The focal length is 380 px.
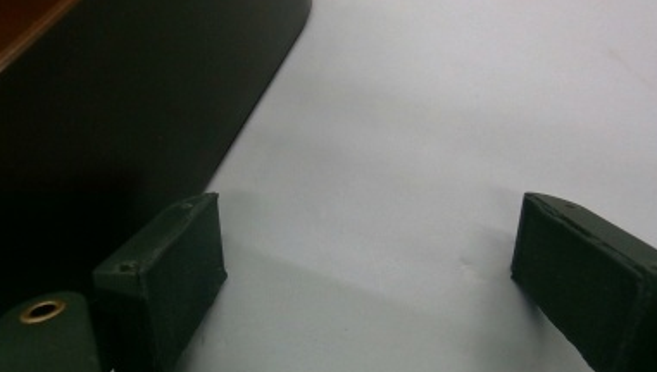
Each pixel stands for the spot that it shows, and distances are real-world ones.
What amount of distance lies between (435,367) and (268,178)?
0.317 feet

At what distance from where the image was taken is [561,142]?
0.160 m

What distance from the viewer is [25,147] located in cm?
8.8

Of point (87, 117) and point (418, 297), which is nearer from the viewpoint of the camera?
point (87, 117)

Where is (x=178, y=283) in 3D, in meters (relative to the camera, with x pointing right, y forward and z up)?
(-0.031, 0.078, -0.020)

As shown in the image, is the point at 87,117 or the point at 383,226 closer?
the point at 87,117

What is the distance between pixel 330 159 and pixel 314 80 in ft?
0.156

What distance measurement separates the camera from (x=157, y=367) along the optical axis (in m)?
0.071

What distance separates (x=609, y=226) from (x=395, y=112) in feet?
0.353

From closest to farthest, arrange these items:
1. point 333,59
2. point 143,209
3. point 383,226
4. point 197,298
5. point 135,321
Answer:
point 135,321, point 197,298, point 143,209, point 383,226, point 333,59

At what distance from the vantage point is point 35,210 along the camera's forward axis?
0.094 meters

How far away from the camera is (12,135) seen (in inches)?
3.36

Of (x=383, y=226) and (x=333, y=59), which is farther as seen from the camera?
(x=333, y=59)

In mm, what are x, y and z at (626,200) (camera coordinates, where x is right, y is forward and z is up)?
(118, 145, -6)

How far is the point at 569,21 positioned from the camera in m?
0.194

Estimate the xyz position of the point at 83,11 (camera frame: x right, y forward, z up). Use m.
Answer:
(-0.060, 0.093, 0.043)

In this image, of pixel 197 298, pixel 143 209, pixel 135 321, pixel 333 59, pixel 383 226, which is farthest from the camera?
pixel 333 59

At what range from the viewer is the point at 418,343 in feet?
0.413

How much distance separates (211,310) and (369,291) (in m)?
0.058

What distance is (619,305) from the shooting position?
6.8 cm

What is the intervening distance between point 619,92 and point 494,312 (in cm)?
12.4

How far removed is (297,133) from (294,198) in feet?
0.109

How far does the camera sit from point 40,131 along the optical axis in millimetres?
91
